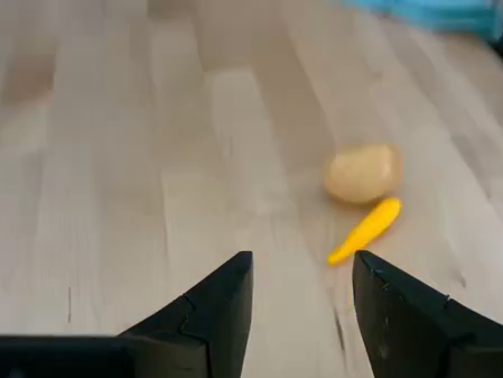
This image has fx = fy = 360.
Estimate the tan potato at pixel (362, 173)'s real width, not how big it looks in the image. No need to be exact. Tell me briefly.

Around 4 centimeters, I'd say.

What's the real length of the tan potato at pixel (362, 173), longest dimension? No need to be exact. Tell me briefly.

around 5 centimeters

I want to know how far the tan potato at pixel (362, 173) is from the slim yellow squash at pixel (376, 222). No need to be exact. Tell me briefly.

Roughly 3 centimeters in a straight line.

